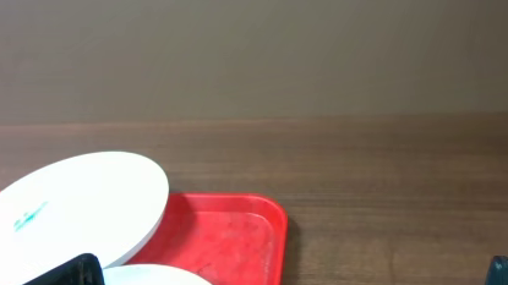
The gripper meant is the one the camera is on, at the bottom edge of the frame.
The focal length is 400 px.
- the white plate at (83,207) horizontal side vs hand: Left.
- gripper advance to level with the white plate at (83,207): 26.9 cm.
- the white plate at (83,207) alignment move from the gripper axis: Left: 22.2 cm and down: 17.7 cm.
